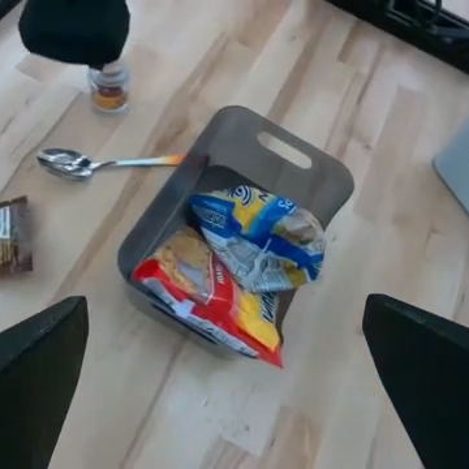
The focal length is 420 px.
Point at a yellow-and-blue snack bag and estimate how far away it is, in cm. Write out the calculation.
Position in the image: (262, 233)
Opposite edges: (251, 187), (271, 291)
Size in pixels = √((271 - 251)² + (291 - 187)²) = 106 px
Physical size ≈ 8.0 cm
Depth = focal length × physical size / size in pixels = 420 × 8.0 / 106 = 31.7 cm
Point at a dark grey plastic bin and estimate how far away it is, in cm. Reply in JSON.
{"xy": [228, 160], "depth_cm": 43.6}
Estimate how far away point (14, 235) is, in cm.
36.6
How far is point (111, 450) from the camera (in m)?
0.33
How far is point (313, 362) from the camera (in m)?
0.39
